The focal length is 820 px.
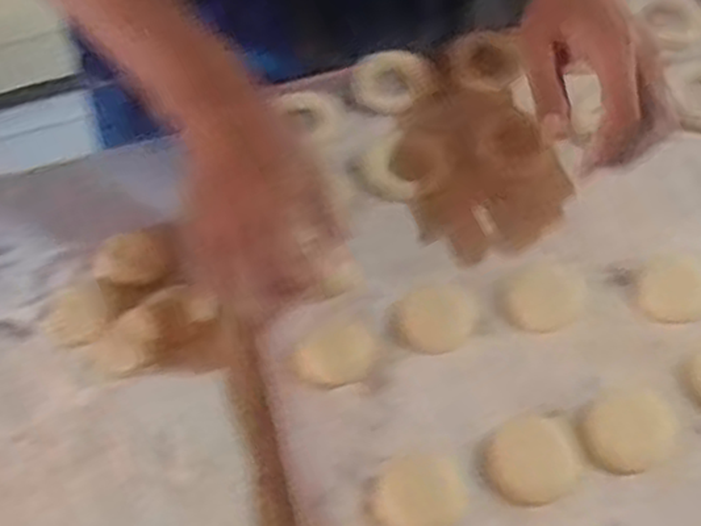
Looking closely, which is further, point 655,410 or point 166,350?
point 166,350

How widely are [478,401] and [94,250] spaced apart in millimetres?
327

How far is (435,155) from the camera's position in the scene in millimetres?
600

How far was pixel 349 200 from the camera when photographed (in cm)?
59.5

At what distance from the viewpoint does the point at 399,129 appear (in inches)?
24.31

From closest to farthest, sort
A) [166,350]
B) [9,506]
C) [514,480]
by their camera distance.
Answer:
[514,480]
[9,506]
[166,350]

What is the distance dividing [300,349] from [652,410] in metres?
0.22

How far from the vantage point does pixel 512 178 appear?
1.915 ft

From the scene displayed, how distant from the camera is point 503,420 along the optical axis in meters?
0.48

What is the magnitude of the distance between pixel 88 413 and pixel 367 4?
377 mm

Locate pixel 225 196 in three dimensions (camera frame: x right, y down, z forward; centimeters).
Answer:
(-7.7, -4.1, 51.1)

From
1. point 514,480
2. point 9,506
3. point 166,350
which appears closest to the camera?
point 514,480

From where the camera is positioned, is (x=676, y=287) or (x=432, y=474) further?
(x=676, y=287)

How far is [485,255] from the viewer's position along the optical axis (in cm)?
56.5

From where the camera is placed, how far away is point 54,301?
61.7 centimetres

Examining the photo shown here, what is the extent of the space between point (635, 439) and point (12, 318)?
17.39 inches

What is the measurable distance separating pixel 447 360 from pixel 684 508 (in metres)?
0.16

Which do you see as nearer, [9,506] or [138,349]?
[9,506]

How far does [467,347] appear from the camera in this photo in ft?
1.66

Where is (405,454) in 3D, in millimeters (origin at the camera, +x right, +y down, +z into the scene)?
(32, 112, 478)

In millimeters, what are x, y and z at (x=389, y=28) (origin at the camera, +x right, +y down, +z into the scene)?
(33, -195, 679)

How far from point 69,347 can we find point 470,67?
371 millimetres

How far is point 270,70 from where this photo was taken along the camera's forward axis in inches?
26.48
